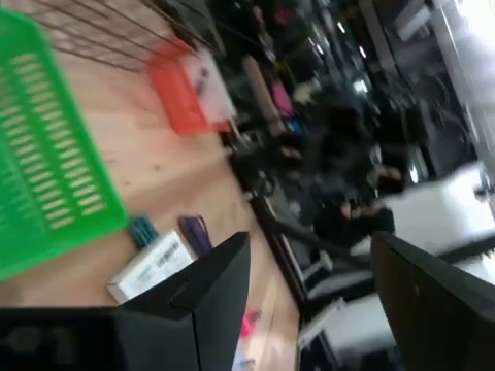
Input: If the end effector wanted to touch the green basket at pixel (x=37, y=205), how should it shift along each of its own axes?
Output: Left by 18.2cm / down by 3.4cm / forward by 11.6cm
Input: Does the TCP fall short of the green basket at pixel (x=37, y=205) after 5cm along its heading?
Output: Yes
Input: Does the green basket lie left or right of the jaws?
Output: Left
